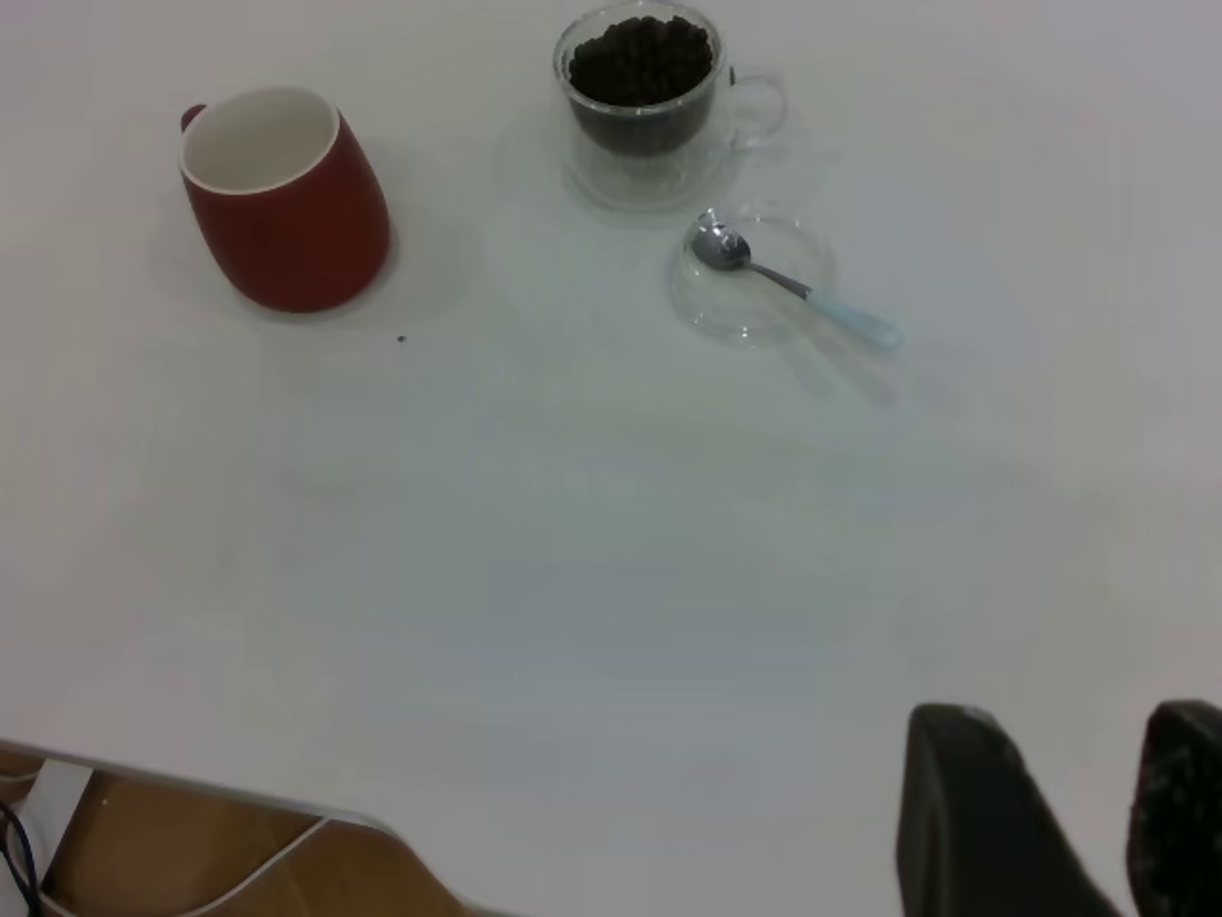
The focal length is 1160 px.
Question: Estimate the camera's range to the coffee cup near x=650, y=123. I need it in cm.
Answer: Relative to the camera, the coffee cup near x=650, y=123 sits at a depth of 57.3 cm.

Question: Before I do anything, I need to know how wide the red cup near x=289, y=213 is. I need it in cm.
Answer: Width-wise, the red cup near x=289, y=213 comes in at 8.9 cm.

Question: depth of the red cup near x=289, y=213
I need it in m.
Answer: The red cup near x=289, y=213 appears at a camera distance of 0.557 m.

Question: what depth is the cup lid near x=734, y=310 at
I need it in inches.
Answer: The cup lid near x=734, y=310 is at a depth of 23.0 in.

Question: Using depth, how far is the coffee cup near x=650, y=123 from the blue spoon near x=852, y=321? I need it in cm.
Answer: Going straight from the coffee cup near x=650, y=123 to the blue spoon near x=852, y=321 covers 13.9 cm.

